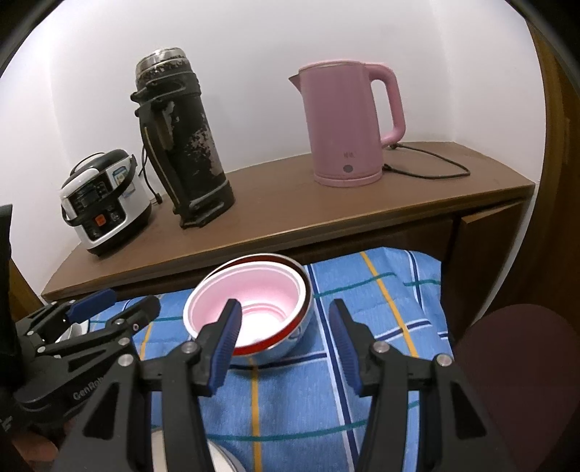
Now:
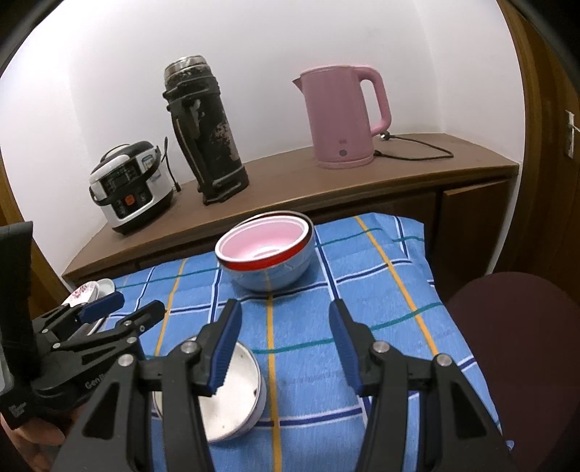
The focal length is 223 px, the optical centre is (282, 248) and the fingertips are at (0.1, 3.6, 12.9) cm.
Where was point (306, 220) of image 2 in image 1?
[303, 275]
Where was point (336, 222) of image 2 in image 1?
[338, 259]
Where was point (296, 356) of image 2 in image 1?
[286, 448]
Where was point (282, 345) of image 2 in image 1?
[269, 433]
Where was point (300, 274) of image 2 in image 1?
[293, 347]
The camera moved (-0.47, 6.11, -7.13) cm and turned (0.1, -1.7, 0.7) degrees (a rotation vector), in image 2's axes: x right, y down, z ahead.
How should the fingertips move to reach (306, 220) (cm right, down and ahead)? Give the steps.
Match in image 1: (303, 275)
Lens distortion: small
Without the rotation = (303, 275) rotated by (-0.1, 1.7, -0.7) degrees = (310, 275)
Shift in y = 275 − 220 = 55 px
Pixels from centre = 275 − 248 = 27 px
Depth = (focal length × move down − pixels from centre × move ahead) / shift = (223 × 6.11 − 27 × (-7.13)) / 55 = (1362.53 − (-192.51)) / 55 = 1555.04 / 55 = 28.3 cm
Right of the camera = (x − centre x) × depth / focal length = (306 − 282) × 28.3 / 223 = 3.0 cm
Down from the camera = (y − centre y) × depth / focal length = (220 − 248) × 28.3 / 223 = -3.6 cm
Offset = (right, down, depth) − fingertips = (3.0, -3.6, 28.3) − (0.1, 3.6, 12.9) = (2.9, -7.2, 15.4) cm
Between the fingers? no
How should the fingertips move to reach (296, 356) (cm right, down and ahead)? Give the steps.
Match in image 1: (286, 448)
Lens distortion: too large to triangulate
Depth ≈ 20.3 cm
Right of the camera ≈ 1.4 cm
Down from the camera ≈ 10.7 cm
Offset = (right, down, depth) − fingertips = (1.4, 10.7, 20.3) − (0.1, 3.6, 12.9) = (1.3, 7.1, 7.4) cm
Between the fingers? no
